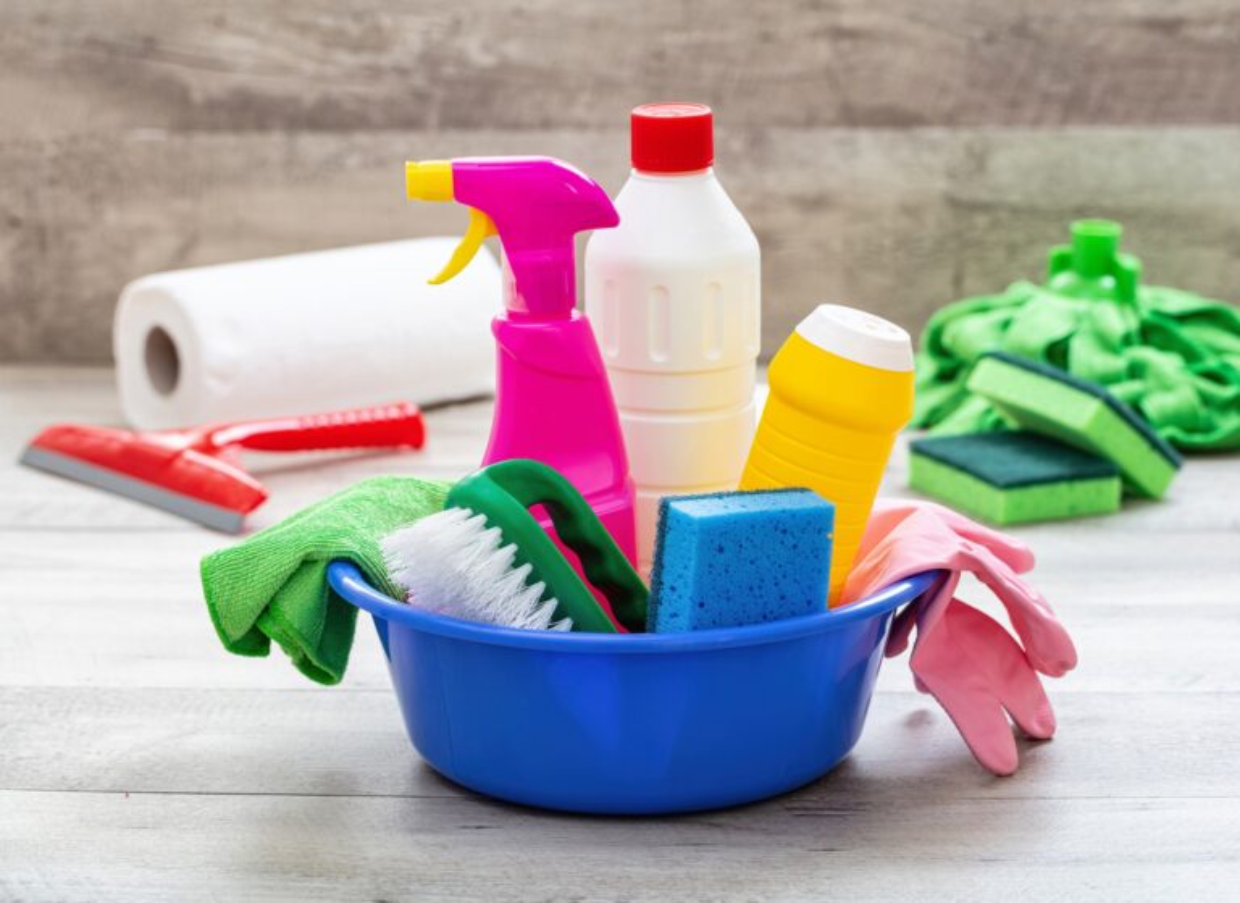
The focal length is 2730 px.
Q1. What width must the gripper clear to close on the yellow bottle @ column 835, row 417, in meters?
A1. ~0.064 meters

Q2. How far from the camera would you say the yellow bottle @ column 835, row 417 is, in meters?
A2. ~1.252 meters

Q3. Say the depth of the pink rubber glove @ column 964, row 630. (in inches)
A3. ~52.5 inches

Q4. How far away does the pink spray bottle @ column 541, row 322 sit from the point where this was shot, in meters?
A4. ~1.286 meters

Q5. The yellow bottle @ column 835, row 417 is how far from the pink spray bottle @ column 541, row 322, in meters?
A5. ~0.147 meters

